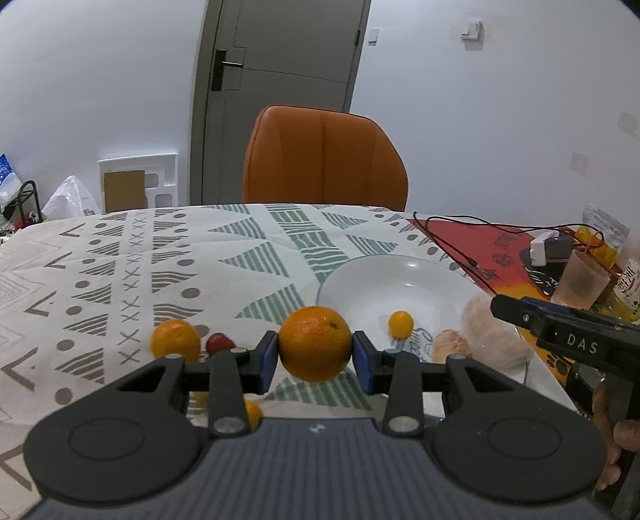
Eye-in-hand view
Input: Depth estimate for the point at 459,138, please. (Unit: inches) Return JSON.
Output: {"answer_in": 37.1}
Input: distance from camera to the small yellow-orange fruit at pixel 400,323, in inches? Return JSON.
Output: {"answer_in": 10.4}
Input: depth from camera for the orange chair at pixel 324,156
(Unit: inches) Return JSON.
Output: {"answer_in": 30.3}
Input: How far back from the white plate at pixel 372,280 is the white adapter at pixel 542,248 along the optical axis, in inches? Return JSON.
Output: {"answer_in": 7.0}
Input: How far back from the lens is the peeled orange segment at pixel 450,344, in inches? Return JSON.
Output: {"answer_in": 9.8}
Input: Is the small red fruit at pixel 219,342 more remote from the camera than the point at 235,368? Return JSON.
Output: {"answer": true}
